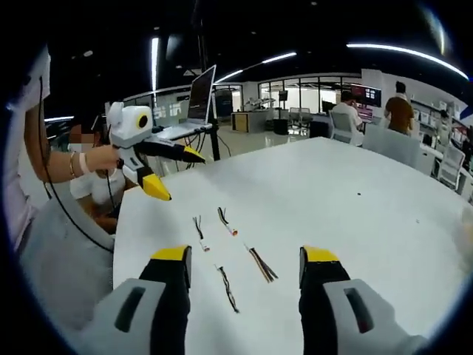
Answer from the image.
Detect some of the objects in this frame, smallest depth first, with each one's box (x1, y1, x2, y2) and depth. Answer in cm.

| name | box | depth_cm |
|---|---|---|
| black wire bundle | [247, 246, 279, 283] | 19.8 |
| black wire bundle | [217, 207, 228, 225] | 33.7 |
| laptop | [155, 65, 216, 140] | 64.0 |
| office chair | [329, 111, 364, 146] | 192.6 |
| black trash bin | [309, 121, 330, 138] | 386.2 |
| black trash bin | [273, 119, 288, 135] | 460.0 |
| reception desk | [231, 111, 268, 133] | 474.1 |

